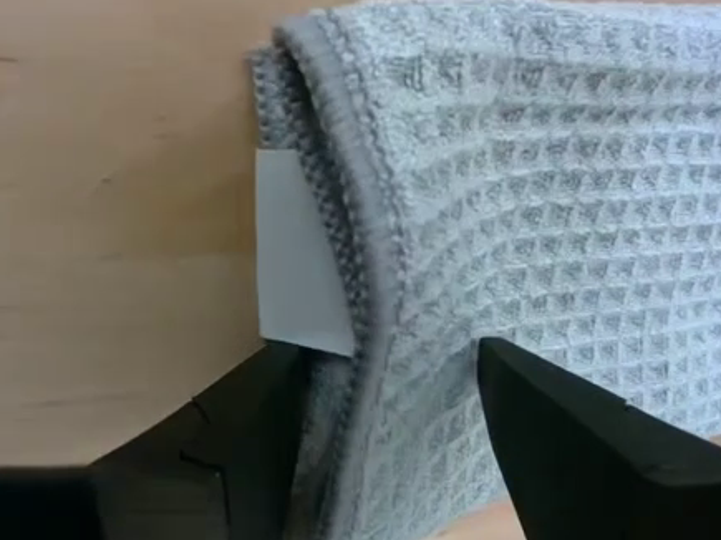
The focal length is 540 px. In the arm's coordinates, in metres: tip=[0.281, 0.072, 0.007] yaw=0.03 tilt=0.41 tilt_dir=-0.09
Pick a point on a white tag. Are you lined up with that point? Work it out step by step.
White tag: at (299, 270)
Spot straight below the gripper: (392, 356)
Offset right in the picture ~ -0.019 m
Offset up in the picture ~ 0.023 m
Picture right, in the arm's axes = (cos(yaw), sin(yaw)) = (cos(0.03), sin(0.03)) = (1.000, 0.030)
Picture up, in the arm's axes = (-sin(yaw), cos(yaw)) = (-0.030, 1.000)
Move = offset right * picture right + offset up * picture up = -0.019 * (1.000, 0.030) + 0.023 * (-0.030, 1.000) = (-0.020, 0.022) m
Target = tip + move = (0.281, 0.072) + (-0.020, 0.022) = (0.261, 0.094) m
Distance to move = sqrt((-0.020)**2 + 0.022**2) = 0.030 m
Lined up (within 0.02 m)? 0.030 >= 0.02, so no
